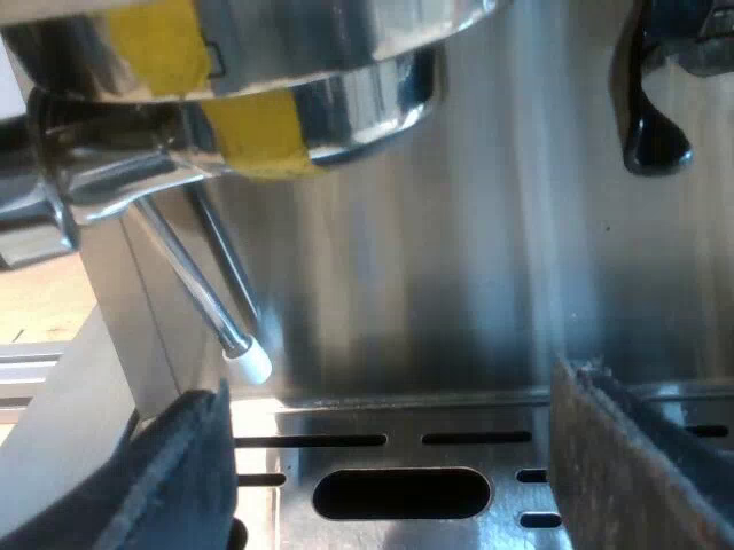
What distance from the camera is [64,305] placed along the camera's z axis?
1.488ft

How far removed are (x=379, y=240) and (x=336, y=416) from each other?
70mm

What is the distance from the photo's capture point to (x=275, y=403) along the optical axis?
26.4cm

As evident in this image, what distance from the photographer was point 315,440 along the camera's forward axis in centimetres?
24.8

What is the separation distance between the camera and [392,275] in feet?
0.764

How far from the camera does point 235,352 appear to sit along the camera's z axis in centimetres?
23.4

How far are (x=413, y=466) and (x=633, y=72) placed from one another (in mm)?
145

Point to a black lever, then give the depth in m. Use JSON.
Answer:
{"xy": [648, 115], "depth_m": 0.128}

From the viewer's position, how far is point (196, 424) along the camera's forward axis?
104mm

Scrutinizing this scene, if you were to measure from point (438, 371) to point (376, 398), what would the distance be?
25 millimetres

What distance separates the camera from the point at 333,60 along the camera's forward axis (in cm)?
9.5

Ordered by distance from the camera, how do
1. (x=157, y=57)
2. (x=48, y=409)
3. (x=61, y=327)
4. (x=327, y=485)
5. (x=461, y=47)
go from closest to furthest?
(x=157, y=57)
(x=461, y=47)
(x=327, y=485)
(x=48, y=409)
(x=61, y=327)

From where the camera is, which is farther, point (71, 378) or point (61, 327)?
point (61, 327)

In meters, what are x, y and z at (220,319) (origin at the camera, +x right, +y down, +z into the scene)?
(-0.051, 0.010, 0.229)

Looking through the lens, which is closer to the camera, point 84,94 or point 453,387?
point 84,94

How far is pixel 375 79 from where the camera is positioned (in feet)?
0.365

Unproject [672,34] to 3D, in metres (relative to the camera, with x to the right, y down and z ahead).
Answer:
(0.058, -0.050, 0.138)

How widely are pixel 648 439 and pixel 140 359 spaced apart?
8.37 inches
